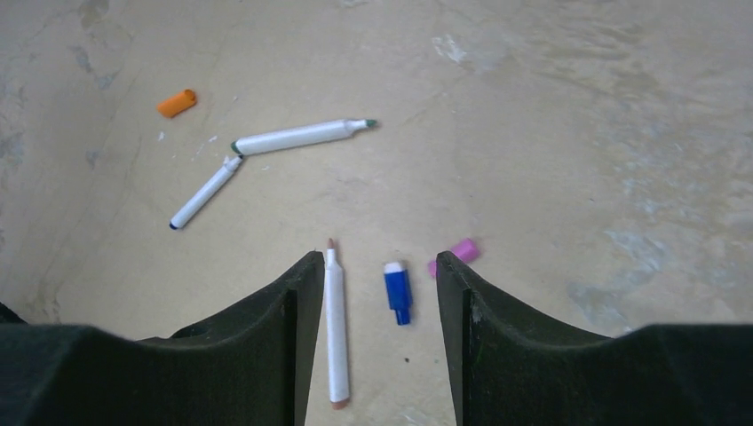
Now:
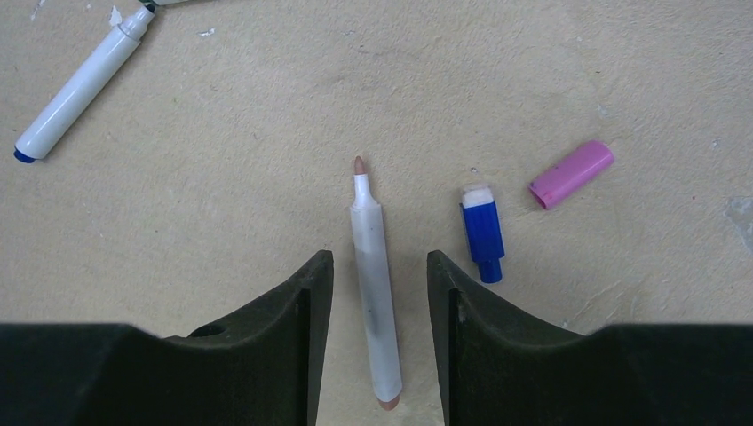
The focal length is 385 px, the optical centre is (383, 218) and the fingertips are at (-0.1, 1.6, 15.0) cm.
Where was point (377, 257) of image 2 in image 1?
[337, 302]
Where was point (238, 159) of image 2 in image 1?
[271, 235]
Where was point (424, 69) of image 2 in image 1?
[370, 191]
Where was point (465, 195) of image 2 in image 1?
[385, 265]
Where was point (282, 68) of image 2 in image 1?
[298, 187]
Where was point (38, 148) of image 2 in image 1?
[180, 222]
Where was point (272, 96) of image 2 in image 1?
[291, 202]
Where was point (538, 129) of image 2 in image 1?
[436, 229]
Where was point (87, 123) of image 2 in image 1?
[203, 211]
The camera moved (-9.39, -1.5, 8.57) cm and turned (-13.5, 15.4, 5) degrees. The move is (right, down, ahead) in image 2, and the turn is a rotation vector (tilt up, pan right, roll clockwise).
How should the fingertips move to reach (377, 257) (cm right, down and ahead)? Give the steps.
Match in image 1: (337, 302)
Lens distortion: small
With the camera's turn undone = (337, 302) rotated by (13.5, -15.4, -5) degrees = (232, 221)
Disparity in x = 232 - 377 = -145 px
Pixels from centre = 232 - 383 = -151 px
Depth = (focal length · move right - pixels from centre · move ahead) / disparity = (385 · (-9.39) - (-151) · 8.57) / (-145) = (-3615.15 - (-1294.07)) / (-145) = -2321.08 / (-145) = 16.0 cm
Right of the camera = (x - centre x) · depth / focal length = (377 - 383) · 16.0 / 385 = -0.2 cm
Down from the camera = (y - centre y) · depth / focal length = (257 - 218) · 16.0 / 385 = 1.6 cm
From the fingertips = (right, down, depth) - fingertips = (-0.2, 1.6, 16.0) - (-0.1, 1.6, 15.0) = (-0.1, 0.0, 1.0) cm
Would closing now pinch that exact spot? maybe
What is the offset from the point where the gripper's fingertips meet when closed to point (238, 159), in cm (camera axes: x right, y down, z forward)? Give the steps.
Match in image 1: (271, 235)
Lens distortion: small
With the camera's turn undone = (271, 235) rotated by (13.5, -15.4, -5) degrees = (141, 155)
Disparity in x = 141 - 238 = -97 px
Pixels from centre = 141 - 383 = -242 px
Depth = (focal length · move right - pixels from centre · move ahead) / disparity = (385 · (-9.39) - (-242) · 8.57) / (-97) = (-3615.15 - (-2073.94)) / (-97) = -1541.21 / (-97) = 15.9 cm
Right of the camera = (x - centre x) · depth / focal length = (238 - 383) · 15.9 / 385 = -6.0 cm
Down from the camera = (y - centre y) · depth / focal length = (159 - 218) · 15.9 / 385 = -2.4 cm
From the fingertips = (right, down, depth) - fingertips = (-6.0, -2.4, 15.9) - (-0.1, 1.6, 15.0) = (-5.9, -4.0, 0.9) cm
Would closing now pinch that exact spot? no
